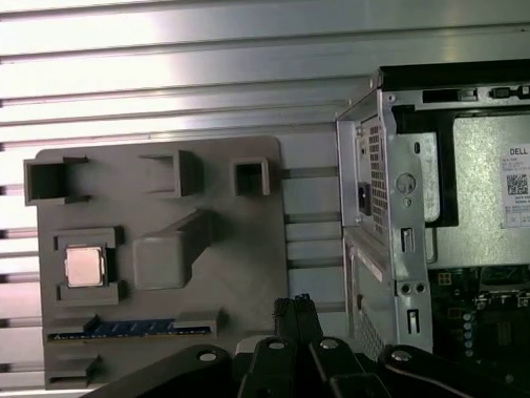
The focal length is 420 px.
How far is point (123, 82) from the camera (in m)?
0.378
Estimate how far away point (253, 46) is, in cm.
37.6
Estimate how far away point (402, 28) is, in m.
0.373
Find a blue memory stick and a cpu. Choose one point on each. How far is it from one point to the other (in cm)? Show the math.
Blue memory stick: at (146, 326), depth ≈ 35.0 cm
Cpu: at (84, 266), depth ≈ 35.2 cm
Offset in the image plane ≈ 7.3 cm
Depth offset = 35.2 - 35.0 = 0.2 cm
Total distance = √(offset in the image plane² + depth offset²) = √(7.3² + 0.2²) = 7.3 cm
